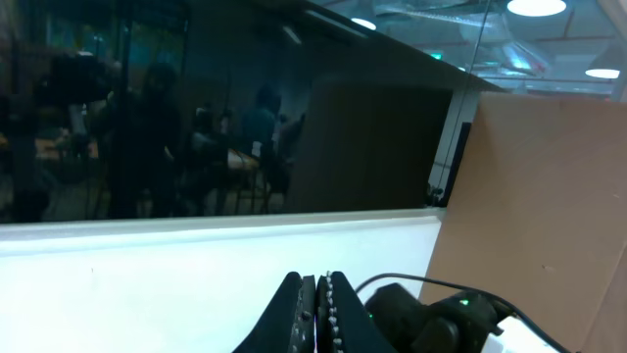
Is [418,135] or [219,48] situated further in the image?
[418,135]

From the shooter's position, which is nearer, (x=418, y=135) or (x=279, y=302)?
(x=279, y=302)

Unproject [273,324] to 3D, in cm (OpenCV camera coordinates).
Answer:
(-0.9, 3.0, 6.4)

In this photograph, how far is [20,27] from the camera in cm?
41.3

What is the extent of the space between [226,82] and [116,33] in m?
0.18

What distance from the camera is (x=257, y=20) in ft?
1.91

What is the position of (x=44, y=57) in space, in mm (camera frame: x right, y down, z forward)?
(-373, -164, 433)

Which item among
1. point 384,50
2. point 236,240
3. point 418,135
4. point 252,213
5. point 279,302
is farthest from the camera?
point 418,135

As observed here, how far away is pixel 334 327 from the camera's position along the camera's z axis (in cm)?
6.6

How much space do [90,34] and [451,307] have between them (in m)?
0.59

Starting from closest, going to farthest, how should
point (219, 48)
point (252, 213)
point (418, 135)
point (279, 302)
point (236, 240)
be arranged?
point (279, 302)
point (219, 48)
point (236, 240)
point (252, 213)
point (418, 135)

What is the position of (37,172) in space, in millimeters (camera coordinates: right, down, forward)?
(-405, -7, 458)

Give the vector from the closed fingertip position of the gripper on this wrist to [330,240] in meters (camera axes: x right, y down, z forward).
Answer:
(0.035, 0.116, 0.655)

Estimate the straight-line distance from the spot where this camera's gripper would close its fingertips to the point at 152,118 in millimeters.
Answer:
526

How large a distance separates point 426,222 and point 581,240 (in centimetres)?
36.8

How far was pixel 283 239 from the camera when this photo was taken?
0.67m

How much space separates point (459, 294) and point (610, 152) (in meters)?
0.61

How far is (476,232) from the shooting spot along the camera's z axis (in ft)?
3.02

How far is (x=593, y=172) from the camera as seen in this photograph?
71.4 cm

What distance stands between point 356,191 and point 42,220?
2.082ft

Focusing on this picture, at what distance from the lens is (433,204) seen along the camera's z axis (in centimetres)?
101.9

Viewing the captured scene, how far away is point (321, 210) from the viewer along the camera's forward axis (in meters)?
0.79

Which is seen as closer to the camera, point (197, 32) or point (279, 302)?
point (279, 302)

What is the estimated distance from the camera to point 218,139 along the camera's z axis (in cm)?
60.0

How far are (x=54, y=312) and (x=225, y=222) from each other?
0.916 ft

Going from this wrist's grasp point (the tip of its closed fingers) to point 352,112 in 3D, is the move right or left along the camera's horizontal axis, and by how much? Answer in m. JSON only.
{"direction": "right", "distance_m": 0.088}

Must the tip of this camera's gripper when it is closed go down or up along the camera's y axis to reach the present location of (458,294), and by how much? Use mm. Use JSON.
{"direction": "down", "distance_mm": 102}
